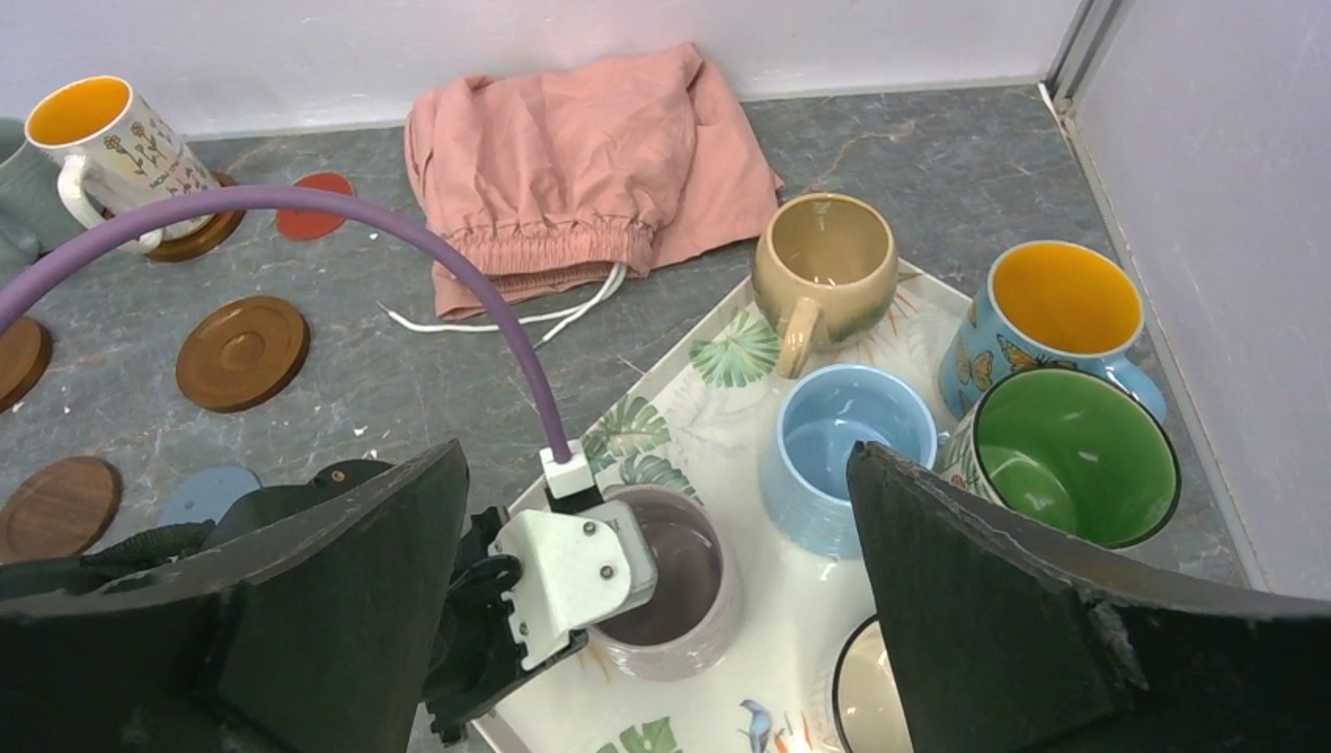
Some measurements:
To fit around the beige mug at (824, 265), the fingers should spread 3.8 in.
In camera coordinates, the light blue cup at (848, 407) has a depth of 17.5 in.
As the crow flies, the rimmed brown disc at (247, 345) to the beige mug at (824, 265) is 18.9 in.
To grasp the rimmed brown disc at (247, 345), the gripper must open about 4.2 in.
